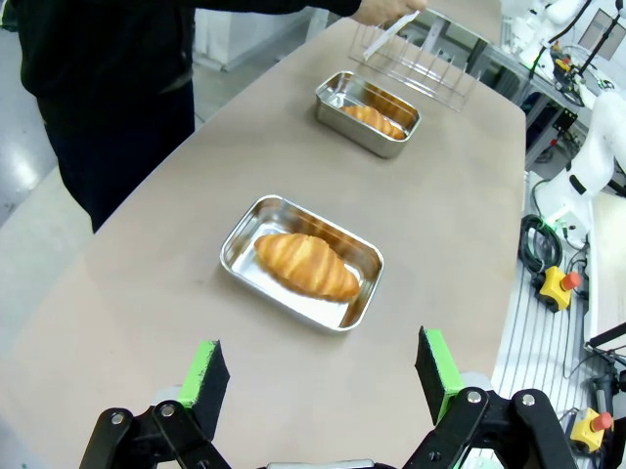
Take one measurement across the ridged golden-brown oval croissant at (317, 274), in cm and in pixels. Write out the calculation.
True size ≈ 12.6 cm
Opposite edges: (274, 234), (345, 300)
Apparent size = √((345 - 274)² + (300 - 234)²) = 97 px
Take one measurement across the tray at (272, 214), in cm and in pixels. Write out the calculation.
True size ≈ 19.3 cm
Opposite edges: (236, 226), (370, 299)
Apparent size = √((370 - 236)² + (299 - 226)²) = 153 px
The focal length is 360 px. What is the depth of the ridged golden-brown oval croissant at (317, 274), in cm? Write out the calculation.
Distance = focal length · true size / apparent size = 360 · 12.6 / 97 = 46.8 cm
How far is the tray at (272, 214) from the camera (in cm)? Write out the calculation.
Distance = focal length · true size / apparent size = 360 · 19.3 / 153 = 45.4 cm
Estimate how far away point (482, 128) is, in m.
0.754
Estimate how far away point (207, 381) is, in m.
0.114
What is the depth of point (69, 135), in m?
0.450
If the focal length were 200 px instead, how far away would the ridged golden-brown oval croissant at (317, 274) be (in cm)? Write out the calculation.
Distance = focal length · true size / apparent size = 200 · 12.6 / 97 = 26.0 cm
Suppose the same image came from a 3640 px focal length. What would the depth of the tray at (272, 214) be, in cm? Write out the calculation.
Distance = focal length · true size / apparent size = 3640 · 19.3 / 153 = 459.2 cm
